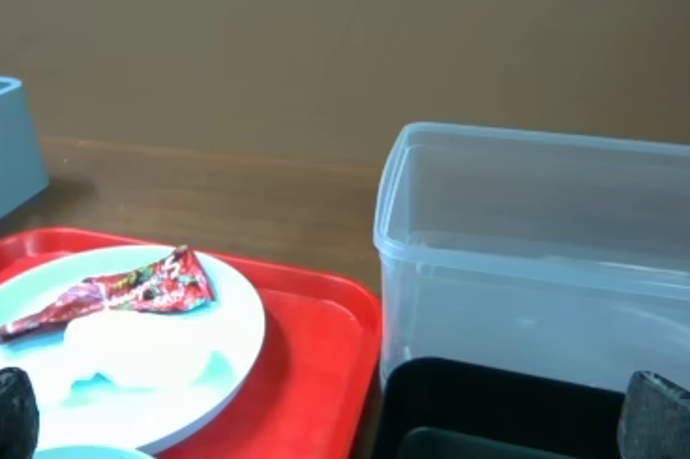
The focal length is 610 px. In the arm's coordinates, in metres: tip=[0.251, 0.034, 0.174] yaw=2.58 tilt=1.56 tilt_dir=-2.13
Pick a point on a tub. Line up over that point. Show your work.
Tub: at (634, 233)
Going straight down, the gripper lands: below the image
Error right in the image ~ 0.230 m
Error up in the image ~ 0.320 m
Image right, in the arm's axes = (cos(yaw), sin(yaw)) = (cos(2.58), sin(2.58)) = (-0.846, 0.533)
Image up, in the arm's axes = (-sin(yaw), cos(yaw)) = (-0.533, -0.846)
Move = error right * image right + error up * image up = 0.230 * (-0.846, 0.533) + 0.320 * (-0.533, -0.846) = (-0.365, -0.148) m
Goal = tip + move = (0.251, 0.034) + (-0.365, -0.148) = (-0.114, -0.114) m
Distance to move = sqrt((-0.365)**2 + (-0.148)**2) = 0.394 m
Lined up before moving (within 0.02 m)? 0.394 >= 0.02, so no
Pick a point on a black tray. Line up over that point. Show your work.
Black tray: at (522, 441)
Going straight down, the gripper lands: below the image
Error right in the image ~ 0.104 m
Error up in the image ~ 0.155 m
Image right, in the arm's axes = (cos(yaw), sin(yaw)) = (cos(2.58), sin(2.58)) = (-0.846, 0.533)
Image up, in the arm's axes = (-sin(yaw), cos(yaw)) = (-0.533, -0.846)
Move = error right * image right + error up * image up = 0.104 * (-0.846, 0.533) + 0.155 * (-0.533, -0.846) = (-0.171, -0.076) m
Goal = tip + move = (0.251, 0.034) + (-0.171, -0.076) = (0.080, -0.042) m
Distance to move = sqrt((-0.171)**2 + (-0.076)**2) = 0.187 m
Lined up before moving (within 0.02 m)? 0.187 >= 0.02, so no
